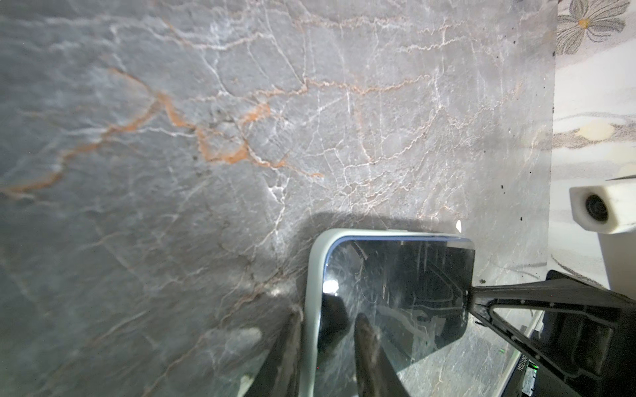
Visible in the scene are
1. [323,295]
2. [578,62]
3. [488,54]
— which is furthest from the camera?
[578,62]

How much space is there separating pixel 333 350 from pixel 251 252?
0.055 metres

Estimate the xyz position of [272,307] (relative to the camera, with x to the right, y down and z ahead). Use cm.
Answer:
(-2.2, 4.3, 9.1)

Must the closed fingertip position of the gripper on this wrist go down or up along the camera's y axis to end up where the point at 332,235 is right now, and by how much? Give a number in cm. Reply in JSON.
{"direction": "up", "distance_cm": 3.4}

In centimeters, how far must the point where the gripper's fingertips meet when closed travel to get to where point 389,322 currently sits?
4.5

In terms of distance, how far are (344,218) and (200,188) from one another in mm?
66

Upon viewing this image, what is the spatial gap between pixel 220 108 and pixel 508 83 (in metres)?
0.323

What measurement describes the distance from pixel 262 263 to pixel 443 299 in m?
0.130

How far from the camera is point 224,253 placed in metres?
0.079

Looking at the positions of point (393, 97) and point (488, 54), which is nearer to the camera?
point (393, 97)

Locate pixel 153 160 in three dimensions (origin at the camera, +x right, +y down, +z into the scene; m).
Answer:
(-0.051, -0.010, 0.066)

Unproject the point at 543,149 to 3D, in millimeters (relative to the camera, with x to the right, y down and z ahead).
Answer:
(389, -78, 396)

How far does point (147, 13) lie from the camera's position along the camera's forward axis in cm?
6.3

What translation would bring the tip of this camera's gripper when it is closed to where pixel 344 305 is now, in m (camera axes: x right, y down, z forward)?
(0.010, -0.005, 0.006)

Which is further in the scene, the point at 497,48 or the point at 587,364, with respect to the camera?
the point at 497,48

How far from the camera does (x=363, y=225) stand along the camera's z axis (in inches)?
4.80

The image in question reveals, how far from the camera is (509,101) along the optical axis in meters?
0.264

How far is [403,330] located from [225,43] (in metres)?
0.153

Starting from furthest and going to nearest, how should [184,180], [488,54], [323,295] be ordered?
[488,54], [323,295], [184,180]

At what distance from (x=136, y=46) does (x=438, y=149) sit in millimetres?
174

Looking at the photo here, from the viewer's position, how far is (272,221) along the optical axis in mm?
90

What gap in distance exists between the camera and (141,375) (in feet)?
0.218

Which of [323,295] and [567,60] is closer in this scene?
[323,295]

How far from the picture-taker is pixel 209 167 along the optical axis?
75 mm

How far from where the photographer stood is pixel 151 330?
0.222 feet

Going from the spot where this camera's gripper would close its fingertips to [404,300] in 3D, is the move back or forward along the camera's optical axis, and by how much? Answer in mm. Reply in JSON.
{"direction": "forward", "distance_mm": 31}

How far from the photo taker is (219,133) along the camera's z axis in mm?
76
